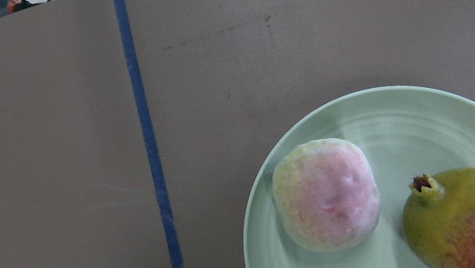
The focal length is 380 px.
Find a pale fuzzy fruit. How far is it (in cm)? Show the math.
Position in the image: (323, 183)
Opposite edges: (308, 142), (343, 247)
Apparent span = sqrt((343 - 308)^2 + (247 - 142)^2) = 111 px
Real span ≈ 7.2 cm
Depth = focal length * real span / apparent span = 380 * 7.2 / 111 = 24.6 cm
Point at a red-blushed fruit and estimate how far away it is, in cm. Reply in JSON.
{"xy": [451, 211], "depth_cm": 22.8}
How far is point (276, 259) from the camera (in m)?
0.29
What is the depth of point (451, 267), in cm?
23.0
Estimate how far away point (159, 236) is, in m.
0.32
